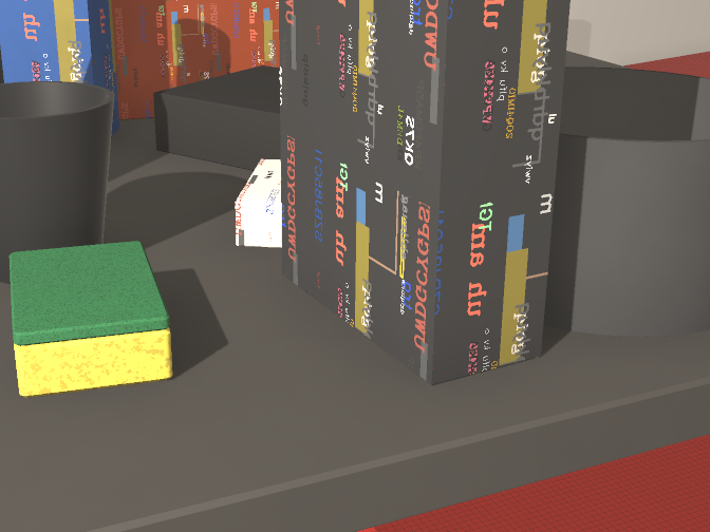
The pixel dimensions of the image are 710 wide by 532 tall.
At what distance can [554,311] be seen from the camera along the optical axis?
0.520m

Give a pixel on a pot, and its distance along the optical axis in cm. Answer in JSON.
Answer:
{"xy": [665, 201], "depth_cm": 48.9}

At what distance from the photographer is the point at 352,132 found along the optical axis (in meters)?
0.487

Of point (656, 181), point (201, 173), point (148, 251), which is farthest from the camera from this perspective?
point (201, 173)

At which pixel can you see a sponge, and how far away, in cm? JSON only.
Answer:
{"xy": [88, 319], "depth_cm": 45.2}

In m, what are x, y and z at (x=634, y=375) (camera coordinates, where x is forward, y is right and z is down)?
(0.478, 0.122, 0.048)

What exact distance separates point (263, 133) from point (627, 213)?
32.3 centimetres

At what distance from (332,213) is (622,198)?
13.4 cm

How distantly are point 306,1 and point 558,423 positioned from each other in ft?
0.730

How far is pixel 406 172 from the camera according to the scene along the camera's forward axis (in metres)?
0.453

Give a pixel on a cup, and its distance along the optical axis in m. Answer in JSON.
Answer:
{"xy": [31, 165], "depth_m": 0.531}

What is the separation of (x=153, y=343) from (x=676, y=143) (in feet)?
0.797

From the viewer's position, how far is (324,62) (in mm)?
498

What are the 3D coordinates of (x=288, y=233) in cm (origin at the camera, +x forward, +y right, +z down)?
(56.4, -3.4, -1.7)

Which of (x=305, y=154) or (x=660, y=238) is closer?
(x=660, y=238)

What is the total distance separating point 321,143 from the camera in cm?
51.5

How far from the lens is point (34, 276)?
49.6cm

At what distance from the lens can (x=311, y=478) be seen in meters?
0.398

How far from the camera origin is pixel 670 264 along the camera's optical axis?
0.502 meters
